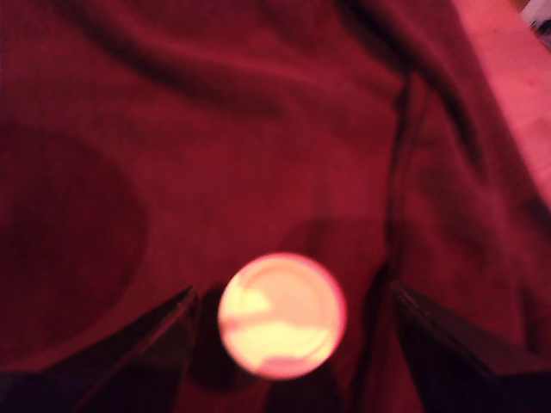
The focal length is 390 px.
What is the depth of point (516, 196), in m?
0.24
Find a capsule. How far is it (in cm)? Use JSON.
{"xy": [282, 316], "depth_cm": 11.2}
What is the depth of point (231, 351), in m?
0.11
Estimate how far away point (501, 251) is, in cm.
19.6
